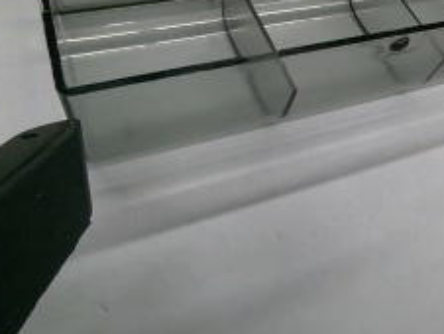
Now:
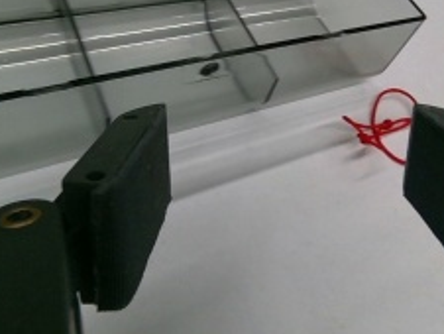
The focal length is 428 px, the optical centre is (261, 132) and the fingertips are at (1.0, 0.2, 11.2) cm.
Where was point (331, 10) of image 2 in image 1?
out of view
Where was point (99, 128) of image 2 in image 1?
[263, 105]
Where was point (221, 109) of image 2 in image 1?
[373, 89]
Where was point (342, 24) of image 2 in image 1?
out of view
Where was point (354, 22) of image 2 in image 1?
out of view
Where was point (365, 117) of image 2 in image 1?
out of view
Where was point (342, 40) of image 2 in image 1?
out of view
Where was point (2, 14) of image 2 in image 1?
out of view
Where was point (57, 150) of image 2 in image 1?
[227, 124]
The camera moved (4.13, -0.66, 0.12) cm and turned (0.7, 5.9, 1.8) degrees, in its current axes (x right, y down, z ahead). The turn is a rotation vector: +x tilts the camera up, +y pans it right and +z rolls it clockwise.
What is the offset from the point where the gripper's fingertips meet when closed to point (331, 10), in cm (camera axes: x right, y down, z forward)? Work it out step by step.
Same point in image 1: out of view, so can't triangulate
Depth by eye: about 20.6 cm
Right of the camera = (x - centre x) * depth / focal length = (331 - 261) * 20.6 / 428 = 3.4 cm
Down from the camera = (y - centre y) * depth / focal length = (10 - 132) * 20.6 / 428 = -5.9 cm
From the fingertips = (right, down, depth) - fingertips = (3.4, -5.9, 20.6) - (1.0, 0.2, 11.2) = (2.4, -6.1, 9.4) cm
If I closed now, would that point be between the fingertips? no
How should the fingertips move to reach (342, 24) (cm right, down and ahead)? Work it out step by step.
Same point in image 1: out of view, so can't triangulate
Depth by eye: about 20.0 cm
Right of the camera = (x - centre x) * depth / focal length = (342 - 261) * 20.0 / 428 = 3.8 cm
Down from the camera = (y - centre y) * depth / focal length = (24 - 132) * 20.0 / 428 = -5.0 cm
From the fingertips = (right, down, depth) - fingertips = (3.8, -5.0, 20.0) - (1.0, 0.2, 11.2) = (2.8, -5.2, 8.8) cm
If I closed now, would that point be between the fingertips? no
